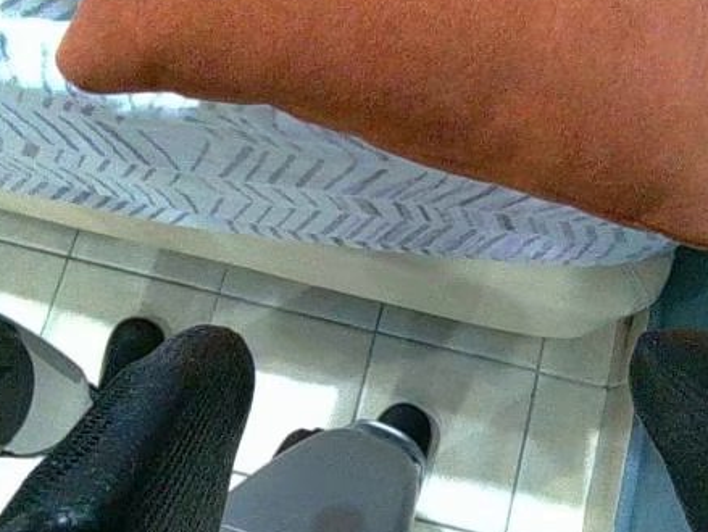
The spot at pixel (68, 328) is how far from the camera?

71.9 centimetres

What's the camera depth reading for the spot at pixel (413, 323)?

69.3 centimetres

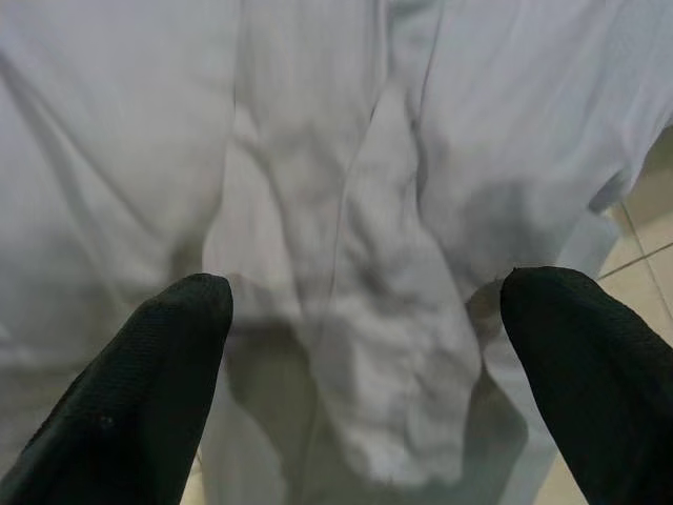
The spot at pixel (396, 305) is how far from the camera?

11.1 centimetres

What's the camera depth reading for the spot at pixel (656, 359)?

6.3 centimetres

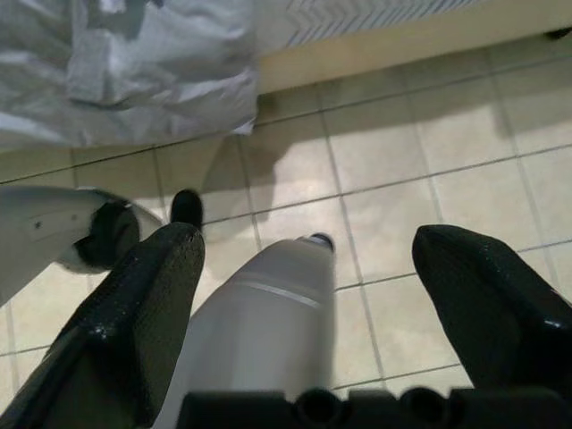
The spot at pixel (360, 46) is how far from the camera?

54.0 centimetres

What's the camera depth reading for the spot at pixel (355, 36)?

50.8 centimetres

